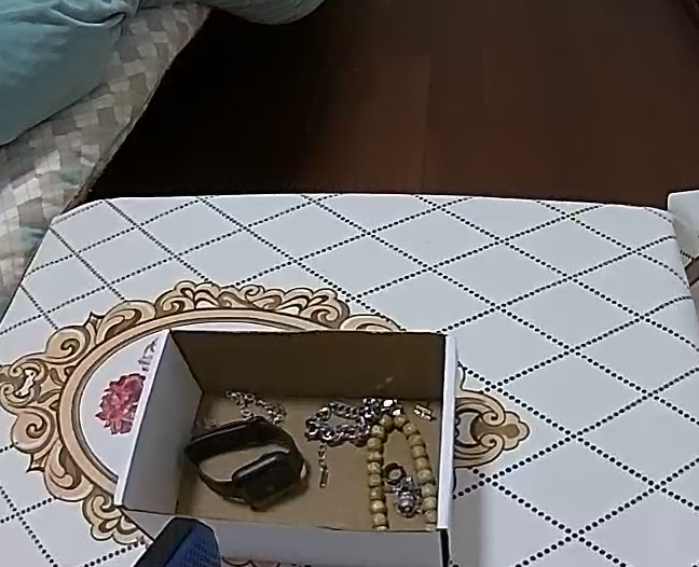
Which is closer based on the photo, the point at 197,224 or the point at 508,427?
the point at 508,427

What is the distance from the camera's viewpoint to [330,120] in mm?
1429

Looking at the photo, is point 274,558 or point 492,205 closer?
point 274,558

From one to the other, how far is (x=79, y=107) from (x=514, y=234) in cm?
53.2

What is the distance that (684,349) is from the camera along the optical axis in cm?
42.6

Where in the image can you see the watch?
(247, 462)

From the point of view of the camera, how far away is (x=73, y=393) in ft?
1.54

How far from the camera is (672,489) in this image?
0.36 m

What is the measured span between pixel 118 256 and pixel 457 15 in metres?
1.44

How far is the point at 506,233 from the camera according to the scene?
522 millimetres

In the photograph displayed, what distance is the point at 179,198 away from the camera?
597 mm

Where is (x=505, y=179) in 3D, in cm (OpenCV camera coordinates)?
(29.6, -20.3, 124.3)

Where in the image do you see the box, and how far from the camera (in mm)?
(328, 547), 333 mm

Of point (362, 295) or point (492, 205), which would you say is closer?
point (362, 295)

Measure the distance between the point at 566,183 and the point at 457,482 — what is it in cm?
95.9

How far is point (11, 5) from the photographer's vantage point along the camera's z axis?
1.968ft

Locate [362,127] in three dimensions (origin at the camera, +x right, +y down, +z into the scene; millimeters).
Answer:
(22, -333, 1396)

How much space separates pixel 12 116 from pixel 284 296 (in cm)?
37.6

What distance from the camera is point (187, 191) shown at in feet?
4.33
